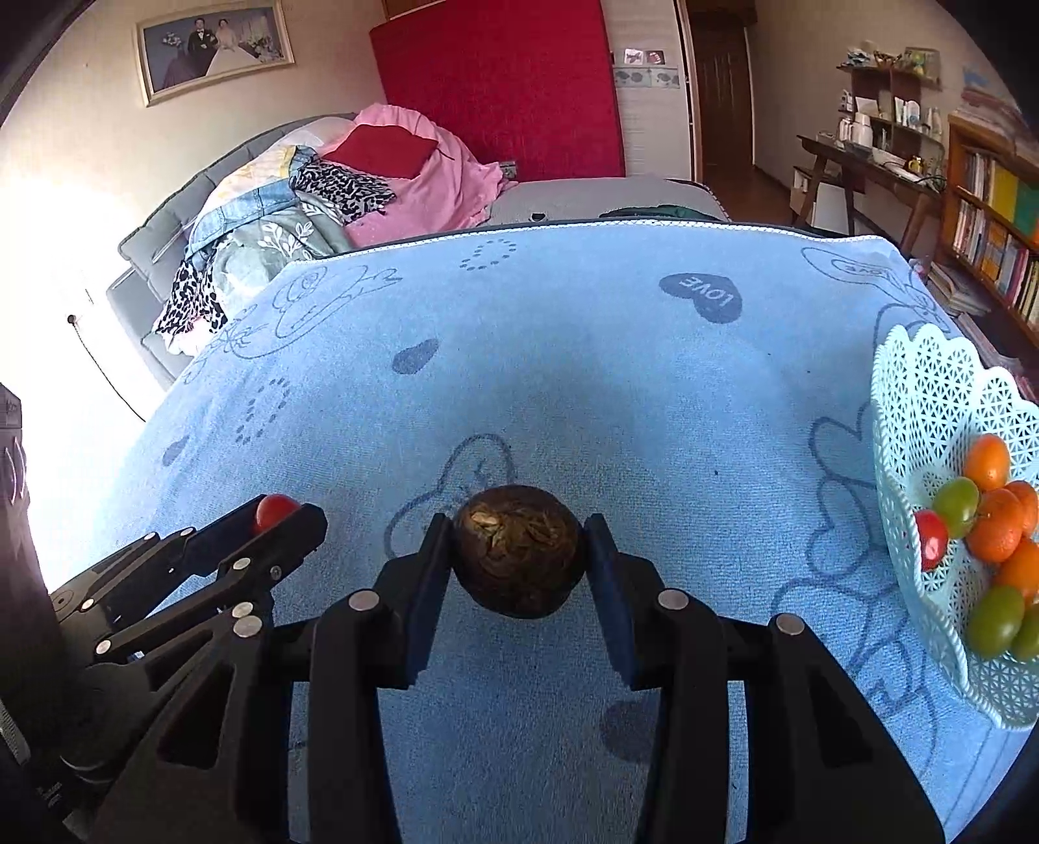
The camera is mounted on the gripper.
(1) Where should a robot be, left or right of the red cherry tomato at pixel (276,505), to push it away from the side edge of the picture it's nearest?
Solution: left
(2) If you were moving the red cherry tomato at pixel (276,505) instead, would you move it left or right, as the camera sees it, to put it dead centre?
Solution: right
